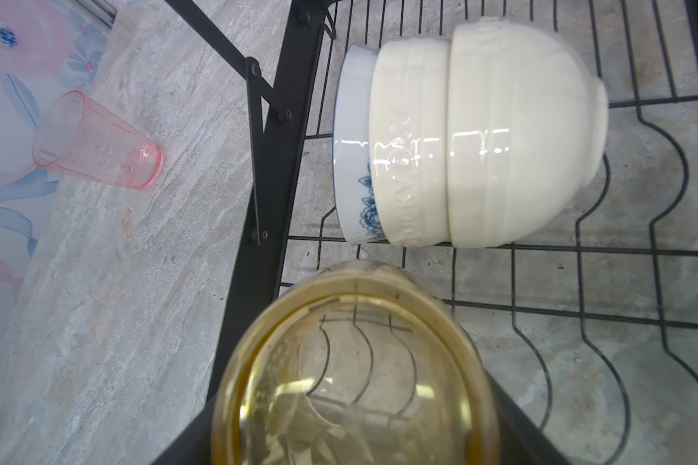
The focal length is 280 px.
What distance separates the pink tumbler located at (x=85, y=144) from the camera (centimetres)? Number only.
28
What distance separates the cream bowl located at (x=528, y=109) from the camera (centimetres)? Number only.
11
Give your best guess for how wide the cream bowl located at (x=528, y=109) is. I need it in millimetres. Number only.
70
